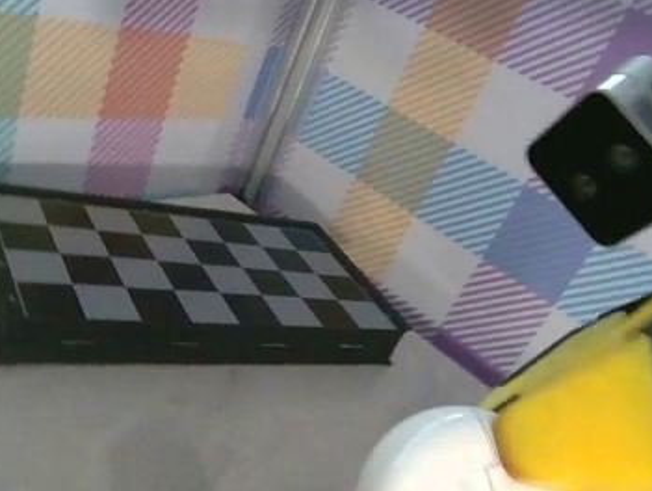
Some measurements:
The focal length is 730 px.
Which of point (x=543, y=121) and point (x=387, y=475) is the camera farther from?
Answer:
point (x=543, y=121)
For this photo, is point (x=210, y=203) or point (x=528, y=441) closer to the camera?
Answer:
point (x=528, y=441)
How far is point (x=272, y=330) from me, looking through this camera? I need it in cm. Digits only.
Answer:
55.7
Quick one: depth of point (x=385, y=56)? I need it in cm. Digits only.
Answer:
82.7
